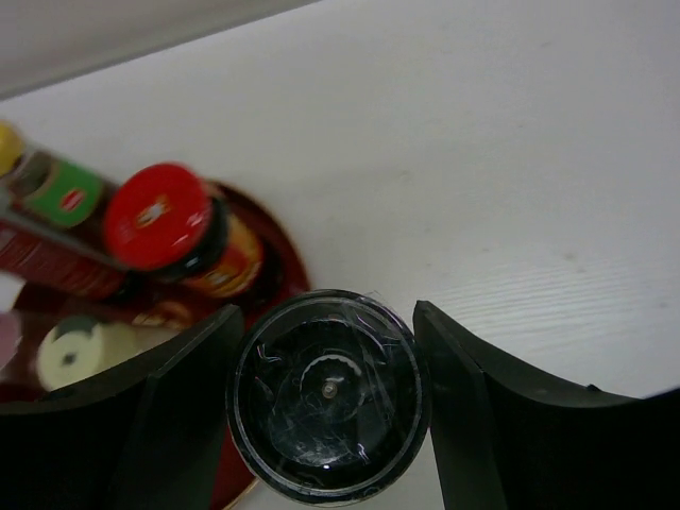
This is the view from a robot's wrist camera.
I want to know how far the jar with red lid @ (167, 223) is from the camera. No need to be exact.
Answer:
Maybe 237 millimetres.
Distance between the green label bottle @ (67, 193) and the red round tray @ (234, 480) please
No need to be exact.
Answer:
roughly 226 millimetres
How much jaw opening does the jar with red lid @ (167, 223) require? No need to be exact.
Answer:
I'd estimate 59 millimetres.
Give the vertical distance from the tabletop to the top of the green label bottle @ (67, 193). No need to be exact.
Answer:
Its top is 160 millimetres up.
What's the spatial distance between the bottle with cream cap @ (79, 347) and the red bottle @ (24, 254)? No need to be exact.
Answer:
roughly 83 millimetres
